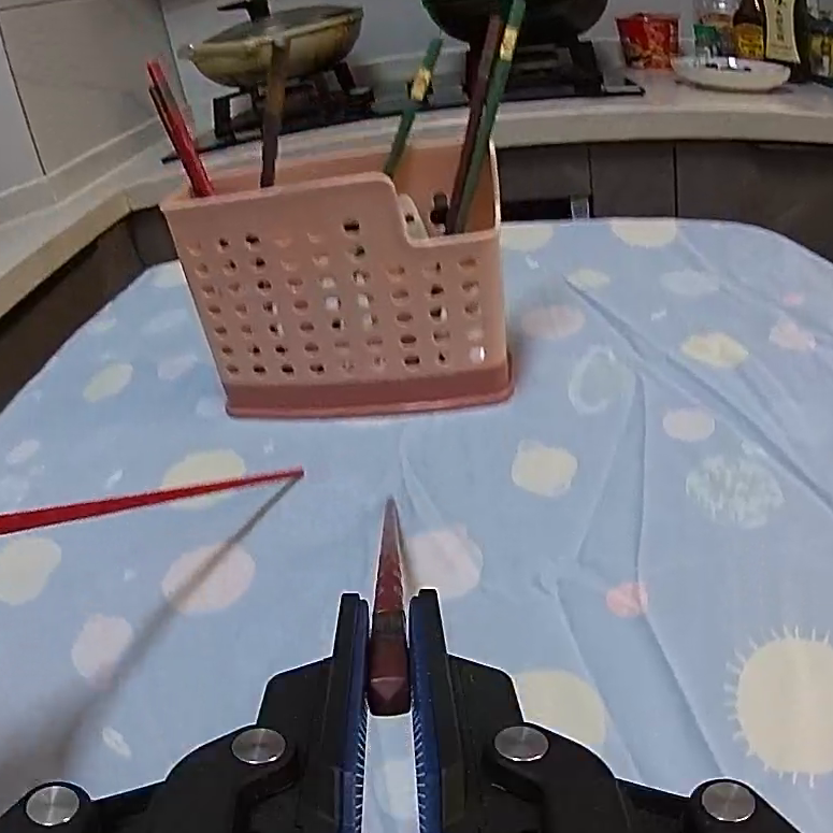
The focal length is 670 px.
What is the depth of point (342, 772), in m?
0.075
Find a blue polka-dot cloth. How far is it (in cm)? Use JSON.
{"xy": [719, 546], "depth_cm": 27.4}
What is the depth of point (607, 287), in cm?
47.9
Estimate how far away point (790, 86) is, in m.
0.850
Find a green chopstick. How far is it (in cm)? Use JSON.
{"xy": [462, 202], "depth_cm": 34.9}
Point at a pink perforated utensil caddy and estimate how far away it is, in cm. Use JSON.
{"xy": [325, 313], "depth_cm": 36.4}
